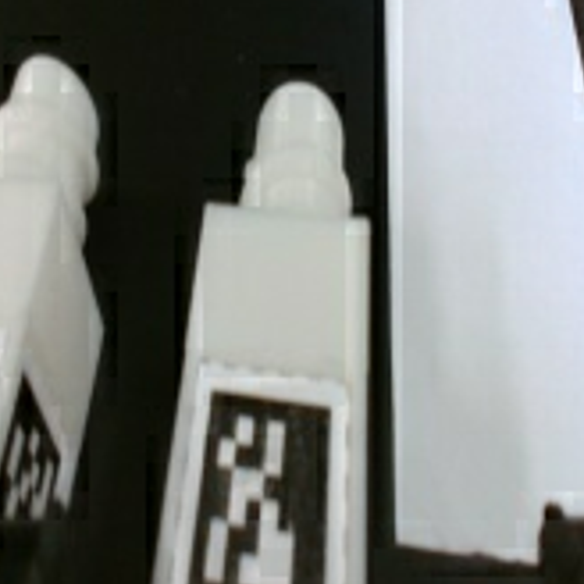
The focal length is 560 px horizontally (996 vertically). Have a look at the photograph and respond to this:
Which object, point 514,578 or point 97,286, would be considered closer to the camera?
point 514,578

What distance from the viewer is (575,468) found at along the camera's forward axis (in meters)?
0.117

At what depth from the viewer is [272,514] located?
8.4 centimetres

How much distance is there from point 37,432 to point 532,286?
108 mm

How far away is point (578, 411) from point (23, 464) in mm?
110

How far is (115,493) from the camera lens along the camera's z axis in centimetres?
11.8

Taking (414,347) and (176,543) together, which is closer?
(176,543)

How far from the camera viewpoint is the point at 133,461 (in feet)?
0.396

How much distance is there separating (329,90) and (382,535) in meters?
0.074

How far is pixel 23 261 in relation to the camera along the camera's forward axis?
101mm

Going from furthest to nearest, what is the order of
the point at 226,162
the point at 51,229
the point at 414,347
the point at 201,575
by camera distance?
1. the point at 226,162
2. the point at 414,347
3. the point at 51,229
4. the point at 201,575

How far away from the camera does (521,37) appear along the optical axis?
0.162 m

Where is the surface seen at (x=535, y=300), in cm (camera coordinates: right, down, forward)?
(5.5, 0.1, 13.1)

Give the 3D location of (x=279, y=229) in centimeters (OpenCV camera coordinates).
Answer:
(-0.2, -0.6, 10.2)

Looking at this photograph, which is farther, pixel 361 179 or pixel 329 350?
pixel 361 179

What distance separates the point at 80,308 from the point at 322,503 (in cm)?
6.1

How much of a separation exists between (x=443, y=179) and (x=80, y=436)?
94 mm

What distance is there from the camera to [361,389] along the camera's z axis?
92 millimetres

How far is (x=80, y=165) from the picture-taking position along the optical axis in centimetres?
12.5

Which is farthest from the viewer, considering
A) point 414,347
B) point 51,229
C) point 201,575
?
point 414,347

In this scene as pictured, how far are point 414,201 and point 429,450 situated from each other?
0.128 feet

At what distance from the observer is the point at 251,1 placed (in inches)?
6.78

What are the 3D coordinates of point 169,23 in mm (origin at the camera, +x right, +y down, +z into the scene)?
(-38, -46, 170)
